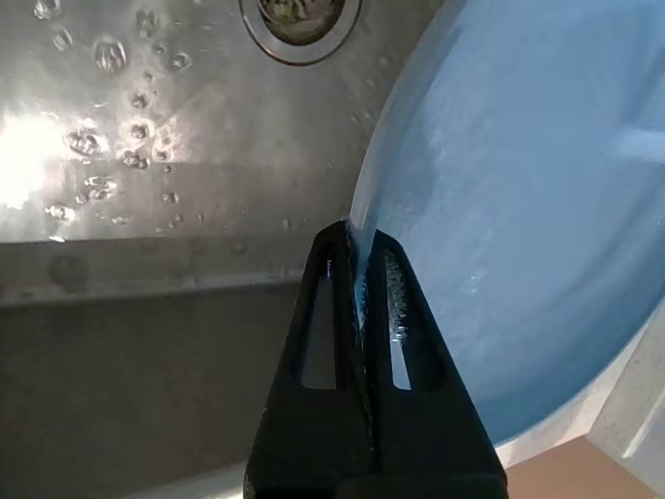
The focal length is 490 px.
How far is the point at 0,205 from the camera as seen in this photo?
0.321 meters

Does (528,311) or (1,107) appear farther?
(1,107)

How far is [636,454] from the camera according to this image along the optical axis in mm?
595

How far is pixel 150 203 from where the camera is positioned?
38.7 cm

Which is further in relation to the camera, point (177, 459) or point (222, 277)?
point (222, 277)

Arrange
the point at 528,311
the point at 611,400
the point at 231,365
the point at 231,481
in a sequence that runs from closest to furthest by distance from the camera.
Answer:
the point at 528,311 → the point at 231,481 → the point at 231,365 → the point at 611,400

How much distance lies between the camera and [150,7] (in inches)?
13.23

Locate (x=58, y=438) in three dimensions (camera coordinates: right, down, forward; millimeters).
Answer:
(-164, 113, 280)

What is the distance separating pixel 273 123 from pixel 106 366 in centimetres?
23.9

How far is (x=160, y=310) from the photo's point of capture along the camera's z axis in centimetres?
40.9

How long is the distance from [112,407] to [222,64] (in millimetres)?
264

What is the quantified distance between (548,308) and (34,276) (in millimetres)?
343

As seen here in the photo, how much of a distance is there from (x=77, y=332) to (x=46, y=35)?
207mm

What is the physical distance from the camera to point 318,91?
44.3 centimetres

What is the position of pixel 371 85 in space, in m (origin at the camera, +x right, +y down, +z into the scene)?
(0.036, -0.156, 0.475)

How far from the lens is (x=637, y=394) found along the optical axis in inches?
23.26

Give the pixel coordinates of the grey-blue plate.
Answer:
[544,210]

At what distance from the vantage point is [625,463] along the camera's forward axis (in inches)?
23.85
